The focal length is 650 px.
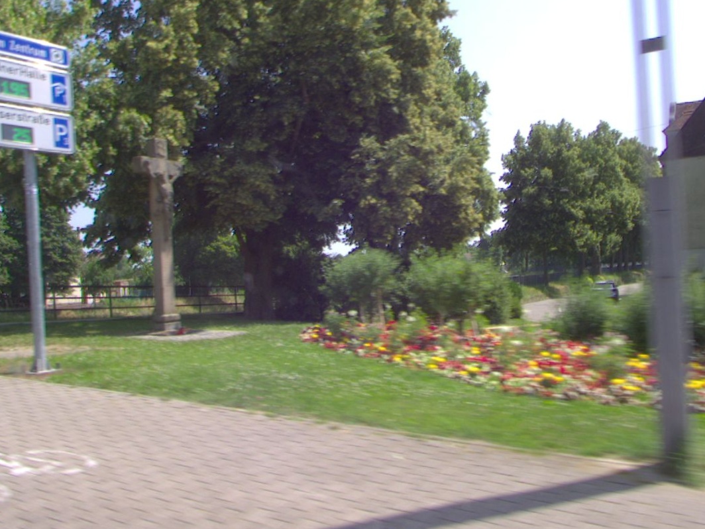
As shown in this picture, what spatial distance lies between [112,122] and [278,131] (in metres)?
4.55

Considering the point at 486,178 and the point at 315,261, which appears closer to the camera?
the point at 315,261

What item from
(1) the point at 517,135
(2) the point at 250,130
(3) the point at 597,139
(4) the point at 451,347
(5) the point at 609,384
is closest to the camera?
(5) the point at 609,384

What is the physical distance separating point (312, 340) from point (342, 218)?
24.7ft

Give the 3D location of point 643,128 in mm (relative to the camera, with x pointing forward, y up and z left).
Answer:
(3951, 783, -1757)

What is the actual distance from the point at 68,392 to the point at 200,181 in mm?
10553

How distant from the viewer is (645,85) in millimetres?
4031

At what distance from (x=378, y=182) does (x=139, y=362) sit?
1114 centimetres

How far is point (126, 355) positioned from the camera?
30.0 feet

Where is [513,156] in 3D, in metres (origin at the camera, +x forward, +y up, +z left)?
(54.14, 8.56, -13.34)

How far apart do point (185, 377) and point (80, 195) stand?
7750 mm

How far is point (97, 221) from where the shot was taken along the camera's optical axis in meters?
23.1

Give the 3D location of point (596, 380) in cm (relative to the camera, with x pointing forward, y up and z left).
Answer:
(696, -118, -260)

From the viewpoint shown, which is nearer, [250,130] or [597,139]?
[250,130]

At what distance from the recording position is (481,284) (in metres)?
10.0

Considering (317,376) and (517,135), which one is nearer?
(317,376)

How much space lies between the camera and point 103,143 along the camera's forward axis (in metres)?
13.9

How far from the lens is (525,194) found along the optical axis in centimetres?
5187

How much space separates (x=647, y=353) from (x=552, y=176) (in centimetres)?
4507

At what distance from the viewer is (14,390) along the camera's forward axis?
22.3 ft

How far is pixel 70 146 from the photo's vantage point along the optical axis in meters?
8.61

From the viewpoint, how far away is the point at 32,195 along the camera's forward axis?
1285 centimetres

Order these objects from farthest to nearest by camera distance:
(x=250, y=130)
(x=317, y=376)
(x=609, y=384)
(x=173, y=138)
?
(x=250, y=130)
(x=173, y=138)
(x=317, y=376)
(x=609, y=384)
